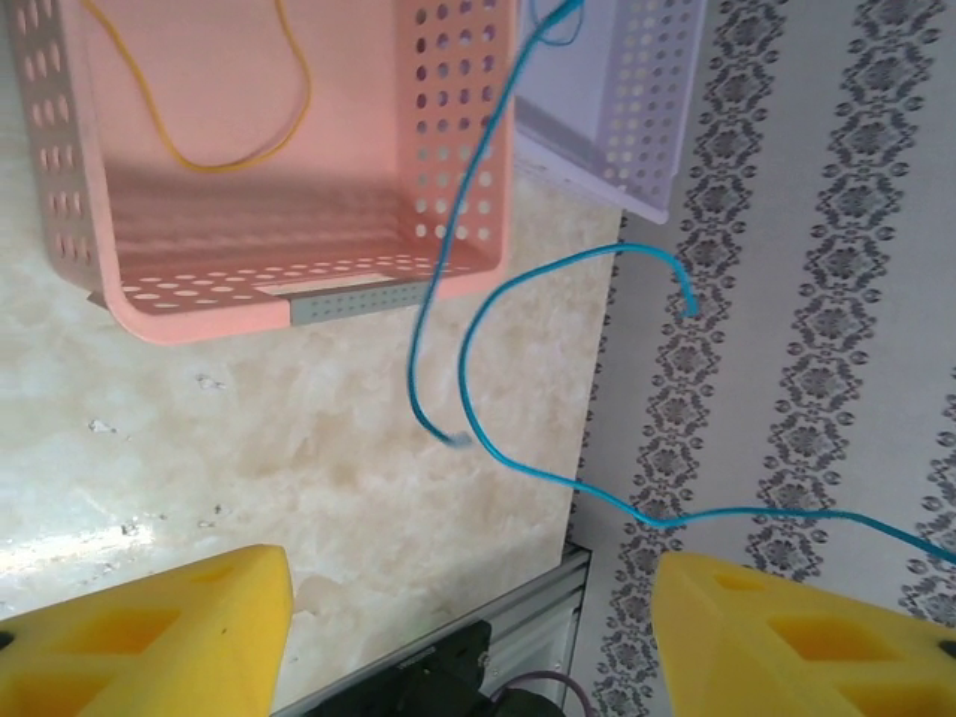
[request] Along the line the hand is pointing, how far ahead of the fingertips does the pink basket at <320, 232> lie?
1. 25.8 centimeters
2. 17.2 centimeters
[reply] 1. 25.8 centimeters
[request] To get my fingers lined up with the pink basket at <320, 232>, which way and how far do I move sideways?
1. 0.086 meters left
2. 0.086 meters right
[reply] 1. 0.086 meters left
